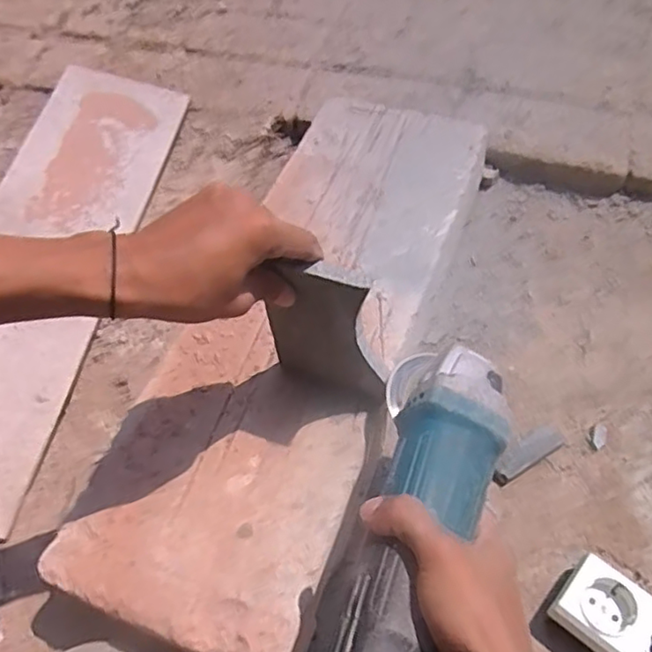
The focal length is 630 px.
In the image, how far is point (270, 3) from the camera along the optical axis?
1004 mm

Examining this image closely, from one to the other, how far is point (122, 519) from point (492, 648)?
0.986ft

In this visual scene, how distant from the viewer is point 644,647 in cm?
45.8

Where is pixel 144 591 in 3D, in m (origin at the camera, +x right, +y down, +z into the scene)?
(-0.130, 0.190, 0.448)

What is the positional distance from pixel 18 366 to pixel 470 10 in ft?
2.64

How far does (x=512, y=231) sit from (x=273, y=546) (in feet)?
1.62

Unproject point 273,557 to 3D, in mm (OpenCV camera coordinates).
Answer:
(-38, 168, 454)

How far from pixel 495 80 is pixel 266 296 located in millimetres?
594

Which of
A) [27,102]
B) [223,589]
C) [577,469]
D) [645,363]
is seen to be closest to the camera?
[223,589]

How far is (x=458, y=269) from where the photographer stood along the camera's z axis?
28.58 inches

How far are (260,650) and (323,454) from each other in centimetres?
14.6

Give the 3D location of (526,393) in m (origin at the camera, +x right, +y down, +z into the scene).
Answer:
(0.203, 0.068, 0.635)

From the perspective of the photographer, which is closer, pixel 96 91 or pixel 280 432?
pixel 280 432

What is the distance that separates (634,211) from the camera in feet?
2.52

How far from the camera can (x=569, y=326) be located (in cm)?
68.0

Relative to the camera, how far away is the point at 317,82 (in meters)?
0.89

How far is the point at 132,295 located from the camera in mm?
345

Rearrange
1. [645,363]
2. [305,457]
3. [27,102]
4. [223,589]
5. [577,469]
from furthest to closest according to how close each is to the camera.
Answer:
[27,102]
[645,363]
[577,469]
[305,457]
[223,589]

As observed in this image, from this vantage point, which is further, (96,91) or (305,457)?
(96,91)

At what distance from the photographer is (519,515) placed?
1.858 feet

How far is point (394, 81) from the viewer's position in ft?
2.86

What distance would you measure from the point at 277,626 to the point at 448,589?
6.53 inches

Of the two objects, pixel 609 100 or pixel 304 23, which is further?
pixel 304 23
